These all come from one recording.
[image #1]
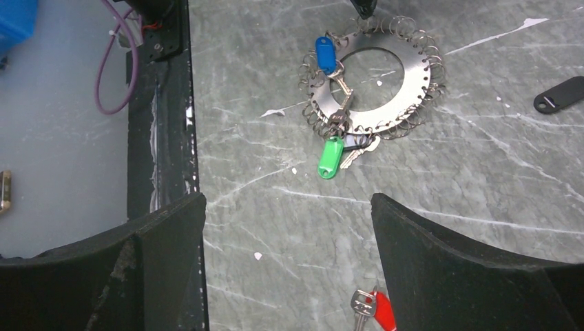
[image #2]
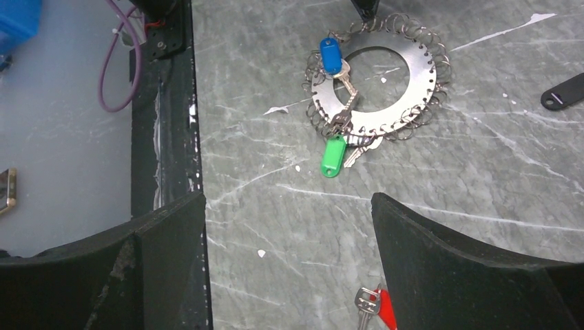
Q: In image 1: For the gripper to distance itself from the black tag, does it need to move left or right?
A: left
